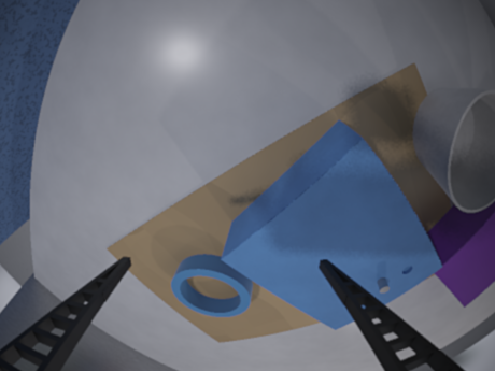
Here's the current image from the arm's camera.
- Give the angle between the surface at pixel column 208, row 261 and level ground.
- about 90°
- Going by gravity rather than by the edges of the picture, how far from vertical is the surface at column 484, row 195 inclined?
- about 5°
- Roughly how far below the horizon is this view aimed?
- about 62°
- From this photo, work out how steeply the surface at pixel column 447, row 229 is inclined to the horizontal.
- about 90°
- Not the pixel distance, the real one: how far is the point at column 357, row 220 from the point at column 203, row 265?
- about 164 millimetres
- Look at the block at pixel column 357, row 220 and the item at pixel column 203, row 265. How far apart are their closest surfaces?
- about 42 millimetres
